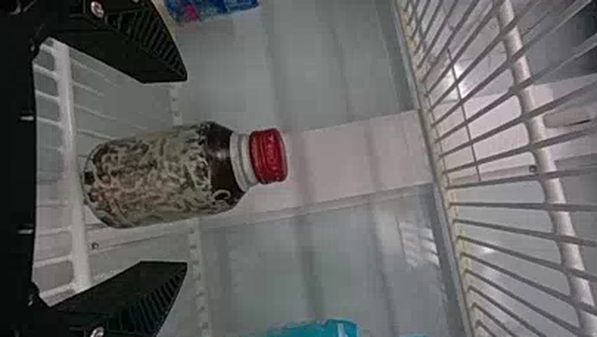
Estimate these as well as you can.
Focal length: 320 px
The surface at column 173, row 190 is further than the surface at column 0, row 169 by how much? 12.4 centimetres more distance.
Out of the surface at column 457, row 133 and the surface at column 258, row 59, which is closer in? The nearer one is the surface at column 457, row 133.
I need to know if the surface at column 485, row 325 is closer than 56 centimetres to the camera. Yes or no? Yes
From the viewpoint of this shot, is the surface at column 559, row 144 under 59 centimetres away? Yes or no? Yes
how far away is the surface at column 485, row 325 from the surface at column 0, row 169 Approximately 36.8 centimetres.
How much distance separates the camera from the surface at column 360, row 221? Somewhere near 37.0 centimetres.
